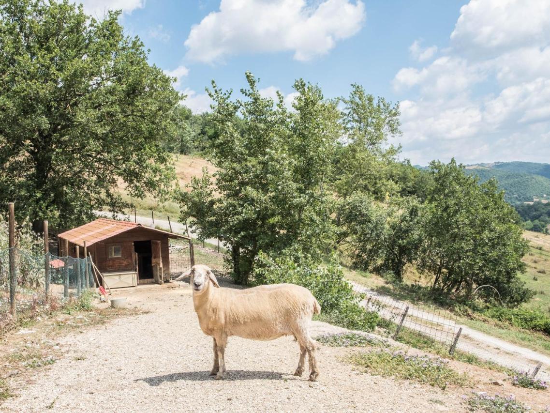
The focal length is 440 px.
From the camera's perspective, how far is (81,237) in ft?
62.7

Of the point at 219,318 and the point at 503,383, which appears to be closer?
the point at 219,318

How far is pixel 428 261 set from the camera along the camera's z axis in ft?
104

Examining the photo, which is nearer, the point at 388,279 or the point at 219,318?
the point at 219,318

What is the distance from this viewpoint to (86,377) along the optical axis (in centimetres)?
863

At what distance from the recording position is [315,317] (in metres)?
14.6

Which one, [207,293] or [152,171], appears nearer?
[207,293]

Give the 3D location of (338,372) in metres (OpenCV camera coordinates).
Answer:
(1.31, 3.42, 9.12)

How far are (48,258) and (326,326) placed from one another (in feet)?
29.0

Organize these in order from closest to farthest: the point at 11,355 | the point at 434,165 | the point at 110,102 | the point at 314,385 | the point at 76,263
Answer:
the point at 314,385 → the point at 11,355 → the point at 76,263 → the point at 110,102 → the point at 434,165

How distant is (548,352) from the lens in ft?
64.5

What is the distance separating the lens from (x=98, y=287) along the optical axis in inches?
731

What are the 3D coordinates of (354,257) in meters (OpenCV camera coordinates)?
(6.53, 4.18, 36.48)

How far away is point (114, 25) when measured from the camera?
24890mm

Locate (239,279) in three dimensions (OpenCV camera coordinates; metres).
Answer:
(-1.84, 3.72, 22.65)

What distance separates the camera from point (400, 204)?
1476 inches

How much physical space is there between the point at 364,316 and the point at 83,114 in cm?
1626

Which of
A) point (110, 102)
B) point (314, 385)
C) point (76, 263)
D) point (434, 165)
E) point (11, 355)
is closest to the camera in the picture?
point (314, 385)

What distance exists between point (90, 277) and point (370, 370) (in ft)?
42.9

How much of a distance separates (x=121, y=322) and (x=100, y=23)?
18.3 meters

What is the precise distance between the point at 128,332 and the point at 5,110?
1394 cm

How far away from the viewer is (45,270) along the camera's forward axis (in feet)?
44.8

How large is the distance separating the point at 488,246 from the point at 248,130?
15.9m
